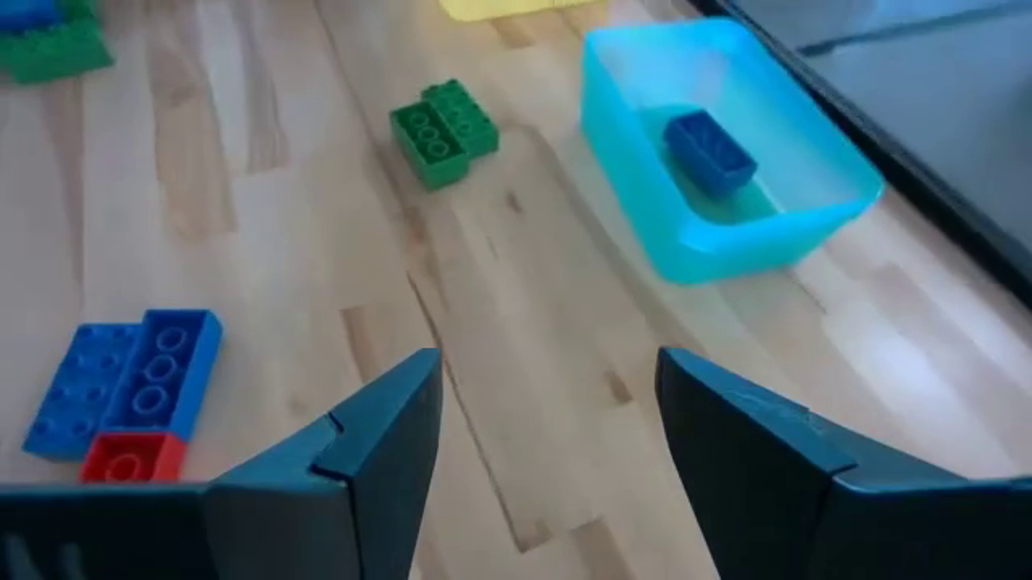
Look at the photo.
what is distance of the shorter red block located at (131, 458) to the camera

8.9 in, roughly.

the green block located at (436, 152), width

Around 1.4 in across.

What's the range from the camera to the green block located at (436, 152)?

About 13.9 in from the camera.

